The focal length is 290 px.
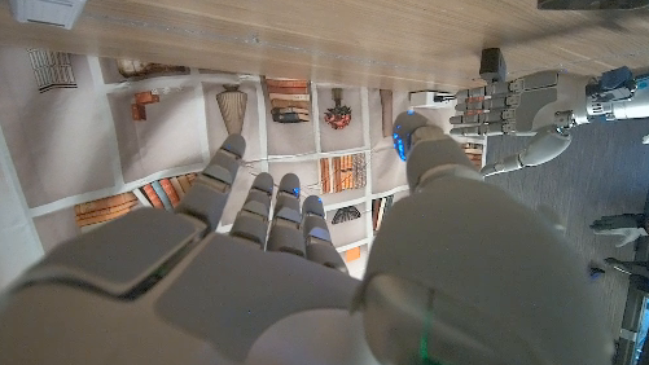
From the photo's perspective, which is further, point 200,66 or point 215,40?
point 200,66

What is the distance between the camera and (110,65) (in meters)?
0.603

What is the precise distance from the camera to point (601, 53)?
53.4 cm

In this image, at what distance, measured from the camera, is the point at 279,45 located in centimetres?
49.9

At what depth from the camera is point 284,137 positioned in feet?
2.660

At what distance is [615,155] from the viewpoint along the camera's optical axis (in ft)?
5.187

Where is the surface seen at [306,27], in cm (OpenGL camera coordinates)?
(-2.7, 20.4, -41.4)

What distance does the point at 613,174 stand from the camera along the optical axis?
1594 mm

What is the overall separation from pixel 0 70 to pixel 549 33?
93.0cm

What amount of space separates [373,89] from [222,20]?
25.39 inches

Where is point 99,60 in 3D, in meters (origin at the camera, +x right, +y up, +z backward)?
(-0.467, 0.233, -0.589)

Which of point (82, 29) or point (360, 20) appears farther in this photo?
point (82, 29)

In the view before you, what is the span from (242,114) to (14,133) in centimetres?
44.0

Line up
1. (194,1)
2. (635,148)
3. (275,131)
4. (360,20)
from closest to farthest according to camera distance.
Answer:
1. (194,1)
2. (360,20)
3. (275,131)
4. (635,148)

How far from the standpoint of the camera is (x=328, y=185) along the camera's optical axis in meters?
0.906

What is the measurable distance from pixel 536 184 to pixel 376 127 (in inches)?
59.61

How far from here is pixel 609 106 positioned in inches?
15.28

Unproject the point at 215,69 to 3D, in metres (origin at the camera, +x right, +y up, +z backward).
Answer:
(-0.259, 0.248, -0.681)

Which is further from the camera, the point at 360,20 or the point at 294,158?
the point at 294,158

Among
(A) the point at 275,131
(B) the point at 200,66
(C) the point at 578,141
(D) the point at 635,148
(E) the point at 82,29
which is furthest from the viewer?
(C) the point at 578,141

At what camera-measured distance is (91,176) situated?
2.015 ft

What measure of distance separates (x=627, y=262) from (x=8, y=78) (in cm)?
249.5

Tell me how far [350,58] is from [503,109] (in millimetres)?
288
